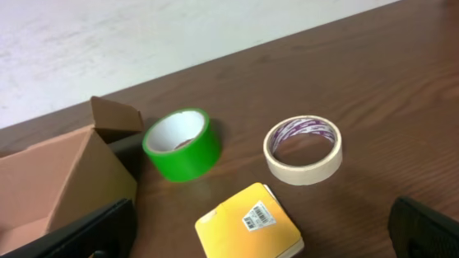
[request] Ignore everything else; how wide is the roll located at 306,175? Report lengths in millimetres.
[reply] 86 mm
[request] What is the depth value of the roll located at 306,175? Report lengths in millimetres.
[reply] 277 mm
